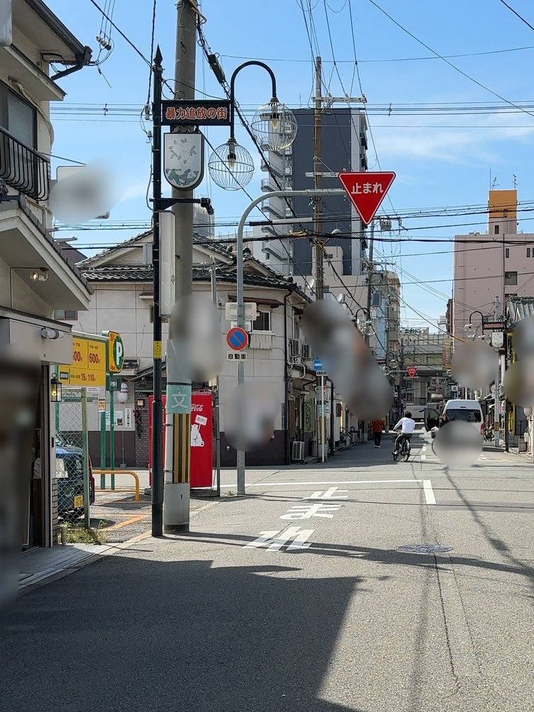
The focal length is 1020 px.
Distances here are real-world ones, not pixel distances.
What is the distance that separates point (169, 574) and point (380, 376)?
5991 centimetres

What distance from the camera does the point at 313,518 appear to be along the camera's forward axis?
17.5 meters

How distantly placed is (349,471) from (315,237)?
29.8ft

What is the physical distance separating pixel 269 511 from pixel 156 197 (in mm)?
6505

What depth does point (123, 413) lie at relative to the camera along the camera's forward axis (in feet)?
121

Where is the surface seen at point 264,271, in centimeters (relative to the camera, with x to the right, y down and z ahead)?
(-6, -326, 4041)

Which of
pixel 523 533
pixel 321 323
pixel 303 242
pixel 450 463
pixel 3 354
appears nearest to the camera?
pixel 3 354

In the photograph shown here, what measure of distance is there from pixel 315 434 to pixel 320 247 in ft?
31.3

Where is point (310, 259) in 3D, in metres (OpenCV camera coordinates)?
(2.86, -6.14, 66.66)

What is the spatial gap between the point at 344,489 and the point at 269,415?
1454cm

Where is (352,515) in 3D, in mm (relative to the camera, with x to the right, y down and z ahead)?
(1483, 2788, 17570)

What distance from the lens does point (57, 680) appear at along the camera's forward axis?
688 cm

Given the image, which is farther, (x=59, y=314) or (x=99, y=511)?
(x=99, y=511)

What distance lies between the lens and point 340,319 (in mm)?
49428

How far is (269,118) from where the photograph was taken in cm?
2016

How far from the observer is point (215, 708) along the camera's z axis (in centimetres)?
602

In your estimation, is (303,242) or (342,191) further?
(303,242)

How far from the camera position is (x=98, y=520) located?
17504 millimetres

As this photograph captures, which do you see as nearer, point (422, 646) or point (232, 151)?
point (422, 646)

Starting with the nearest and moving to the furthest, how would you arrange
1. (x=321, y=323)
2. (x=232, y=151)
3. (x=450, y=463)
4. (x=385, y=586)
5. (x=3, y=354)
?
(x=385, y=586)
(x=3, y=354)
(x=232, y=151)
(x=450, y=463)
(x=321, y=323)

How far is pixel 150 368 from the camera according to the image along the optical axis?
39.9m

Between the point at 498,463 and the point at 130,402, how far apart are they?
556 inches

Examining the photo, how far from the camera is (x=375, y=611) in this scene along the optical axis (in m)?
9.00
